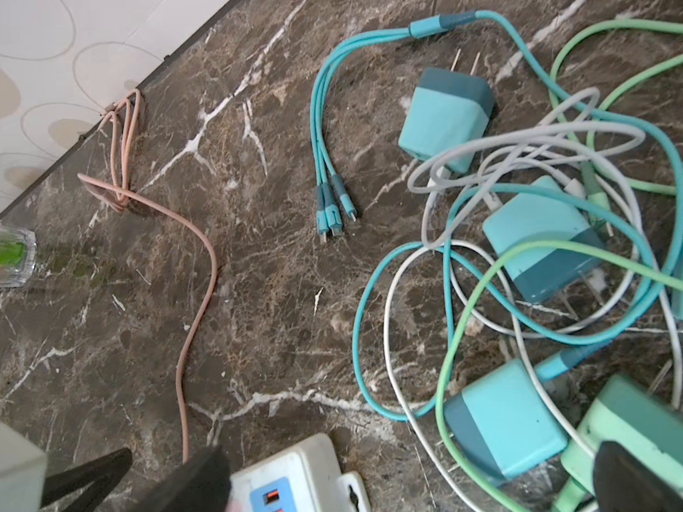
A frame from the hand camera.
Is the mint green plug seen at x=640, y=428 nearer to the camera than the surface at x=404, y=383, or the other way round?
The mint green plug seen at x=640, y=428
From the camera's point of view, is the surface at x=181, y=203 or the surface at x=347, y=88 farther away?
The surface at x=181, y=203
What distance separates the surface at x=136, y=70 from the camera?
Around 18.0 inches
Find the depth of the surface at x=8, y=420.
Around 19.8 inches
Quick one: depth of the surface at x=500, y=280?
Around 7.4 inches
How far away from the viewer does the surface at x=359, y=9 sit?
Around 10.7 inches
